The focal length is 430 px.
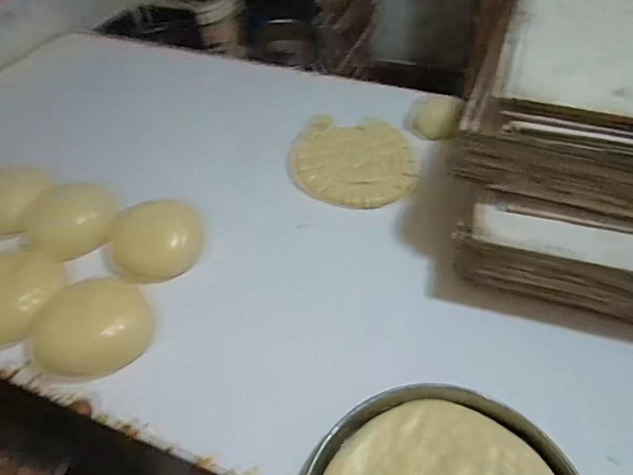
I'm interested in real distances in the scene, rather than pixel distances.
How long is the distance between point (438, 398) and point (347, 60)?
1.748 meters

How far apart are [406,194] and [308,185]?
0.203m

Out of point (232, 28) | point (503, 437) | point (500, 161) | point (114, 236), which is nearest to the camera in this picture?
point (503, 437)

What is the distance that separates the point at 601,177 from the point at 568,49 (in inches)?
7.73

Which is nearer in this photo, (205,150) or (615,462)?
(615,462)

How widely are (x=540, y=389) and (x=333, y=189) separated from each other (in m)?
0.538

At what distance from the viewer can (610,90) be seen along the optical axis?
53.7cm

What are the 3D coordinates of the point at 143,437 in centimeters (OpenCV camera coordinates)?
(-23.8, 27.4, 60.0)

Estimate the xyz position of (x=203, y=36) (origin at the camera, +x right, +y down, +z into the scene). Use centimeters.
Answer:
(-44.6, -79.6, 172.3)

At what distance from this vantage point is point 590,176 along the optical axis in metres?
0.562

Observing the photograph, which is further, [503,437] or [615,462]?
[615,462]

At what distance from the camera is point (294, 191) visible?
894 mm

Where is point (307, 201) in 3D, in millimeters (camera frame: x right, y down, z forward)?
(-18, -73, 877)

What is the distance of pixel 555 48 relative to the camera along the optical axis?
60.7 centimetres

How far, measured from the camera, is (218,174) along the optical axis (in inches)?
59.31

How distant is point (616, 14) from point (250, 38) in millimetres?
1607

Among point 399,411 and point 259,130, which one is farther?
point 259,130

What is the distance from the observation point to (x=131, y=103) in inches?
55.13

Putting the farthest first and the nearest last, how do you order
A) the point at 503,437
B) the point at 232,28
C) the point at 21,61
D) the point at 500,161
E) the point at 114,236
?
the point at 232,28
the point at 21,61
the point at 114,236
the point at 500,161
the point at 503,437

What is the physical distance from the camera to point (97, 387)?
2.130 ft

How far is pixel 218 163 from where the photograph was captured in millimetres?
1503

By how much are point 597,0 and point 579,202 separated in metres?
0.374

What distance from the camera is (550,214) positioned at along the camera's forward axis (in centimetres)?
62.1
